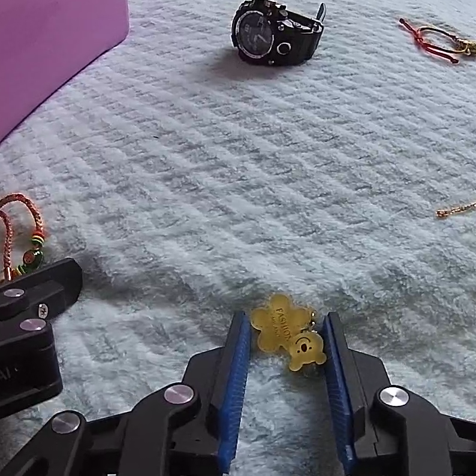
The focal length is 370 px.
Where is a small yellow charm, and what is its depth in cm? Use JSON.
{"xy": [277, 321], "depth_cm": 11.9}
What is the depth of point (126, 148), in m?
0.183
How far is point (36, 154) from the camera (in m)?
0.183
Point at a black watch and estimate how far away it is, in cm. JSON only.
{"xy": [270, 34], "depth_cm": 23.7}
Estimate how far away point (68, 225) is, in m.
0.148
